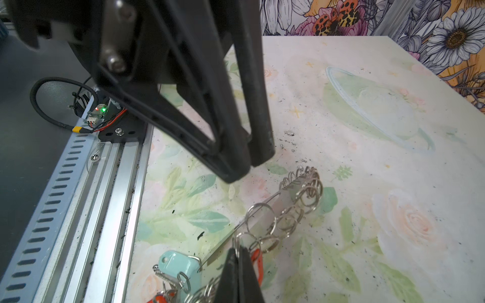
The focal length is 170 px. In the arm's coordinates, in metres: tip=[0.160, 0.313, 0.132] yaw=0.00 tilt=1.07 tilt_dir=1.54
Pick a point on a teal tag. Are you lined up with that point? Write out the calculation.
Teal tag: pixel (178, 261)
Going straight down, the gripper lands at: (231, 271)
Gap right in the image ≈ -0.060 m
Gap up in the image ≈ 0.009 m
Image right, in the arm's axes = (cos(yaw), sin(yaw)) = (cos(0.00), sin(0.00)) = (1.000, 0.000)
Image up, in the arm's axes = (-sin(yaw), cos(yaw)) = (0.000, 1.000)
Move = gap right × image right + gap up × image up = -0.060 × (1.000, 0.000) + 0.009 × (0.000, 1.000) = (-0.060, 0.009) m
New position = tip + move = (0.160, 0.313) + (-0.060, 0.009) = (0.100, 0.322) m
Distance to move = √((-0.060)² + 0.009²) = 0.061 m
Lined up (within 0.02 m)? 0.061 ≥ 0.02, so no
